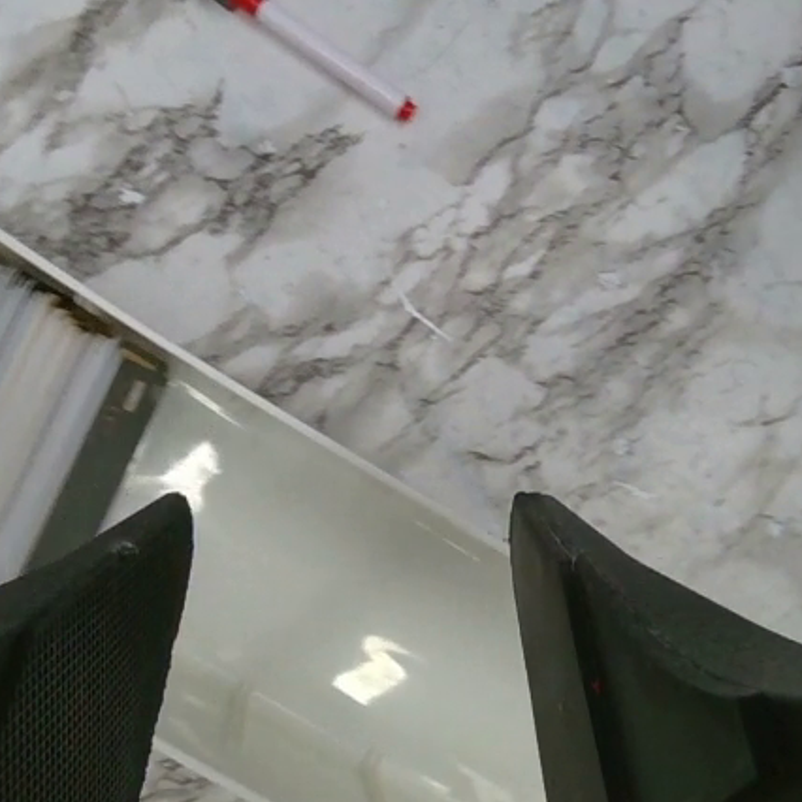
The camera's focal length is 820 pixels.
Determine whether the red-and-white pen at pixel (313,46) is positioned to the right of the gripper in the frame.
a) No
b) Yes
a) No
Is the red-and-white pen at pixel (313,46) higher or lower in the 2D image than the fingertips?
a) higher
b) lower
a) higher
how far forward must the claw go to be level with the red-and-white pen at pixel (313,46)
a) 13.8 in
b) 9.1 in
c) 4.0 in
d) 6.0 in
b) 9.1 in
